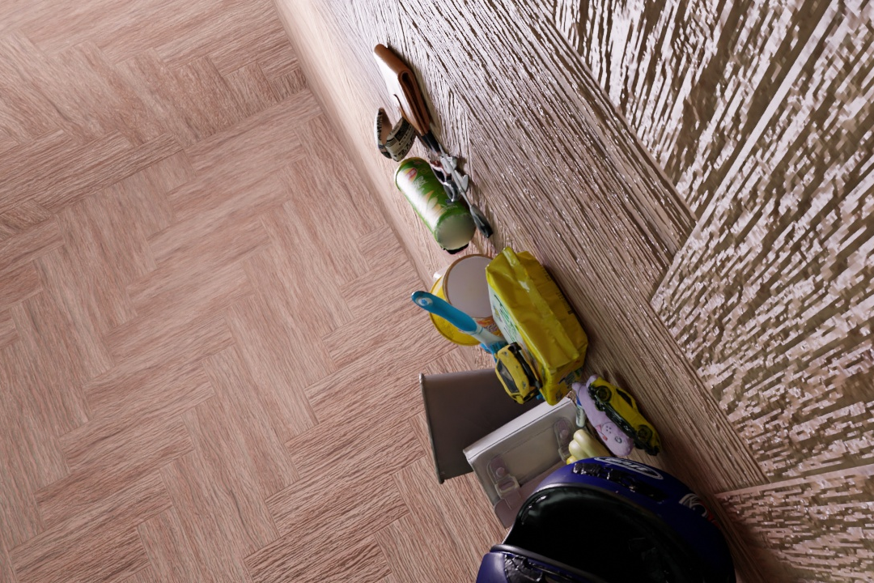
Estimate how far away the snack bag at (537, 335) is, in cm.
95.4
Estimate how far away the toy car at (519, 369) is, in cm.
94.6
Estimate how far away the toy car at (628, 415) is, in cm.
82.1
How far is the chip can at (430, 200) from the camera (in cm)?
124.3
